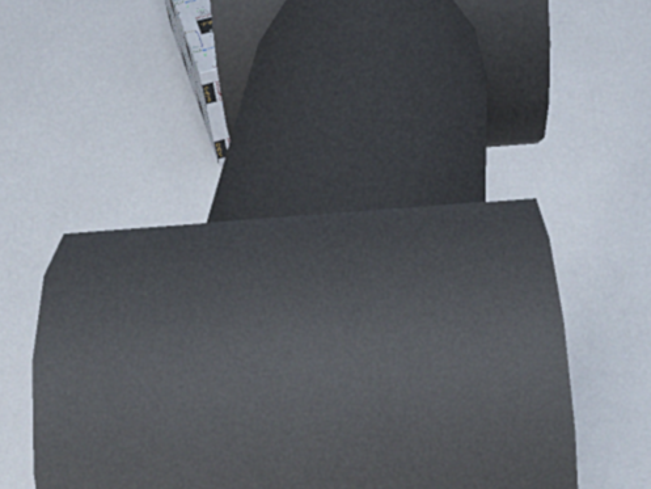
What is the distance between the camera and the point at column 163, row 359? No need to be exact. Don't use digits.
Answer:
Two hundred eighty-seven millimetres.
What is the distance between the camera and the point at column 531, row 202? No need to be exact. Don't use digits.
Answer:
Three hundred eighteen millimetres.
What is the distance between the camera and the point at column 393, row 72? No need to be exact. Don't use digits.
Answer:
Three hundred ninety-five millimetres.
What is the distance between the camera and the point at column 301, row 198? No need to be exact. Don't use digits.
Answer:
Three hundred forty-three millimetres.
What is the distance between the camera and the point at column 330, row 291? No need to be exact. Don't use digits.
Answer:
Two hundred ninety-four millimetres.
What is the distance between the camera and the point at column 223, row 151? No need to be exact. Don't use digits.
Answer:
One thousand thirty-eight millimetres.
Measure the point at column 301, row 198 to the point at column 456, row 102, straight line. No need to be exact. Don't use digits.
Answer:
Eighty-three millimetres.
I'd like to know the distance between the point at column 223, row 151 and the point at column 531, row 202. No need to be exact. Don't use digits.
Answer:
Seven hundred thirty-four millimetres.
